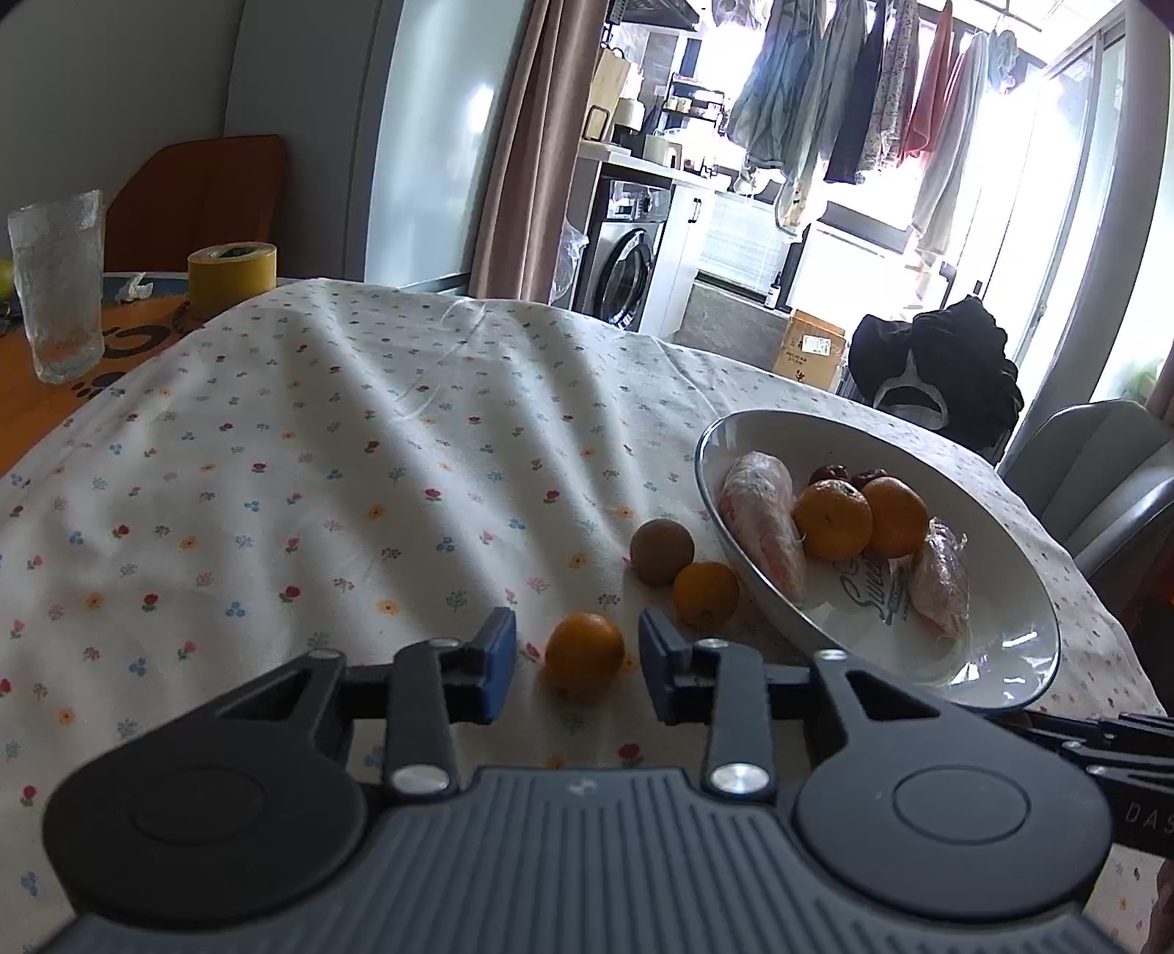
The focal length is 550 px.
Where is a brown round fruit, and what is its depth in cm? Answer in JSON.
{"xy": [662, 544], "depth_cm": 20.8}
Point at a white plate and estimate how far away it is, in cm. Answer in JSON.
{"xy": [858, 607], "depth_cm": 21.9}
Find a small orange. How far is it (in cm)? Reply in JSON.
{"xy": [833, 518], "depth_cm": 22.9}
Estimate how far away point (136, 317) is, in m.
0.335
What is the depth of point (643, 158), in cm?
167.5
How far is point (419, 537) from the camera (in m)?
0.198
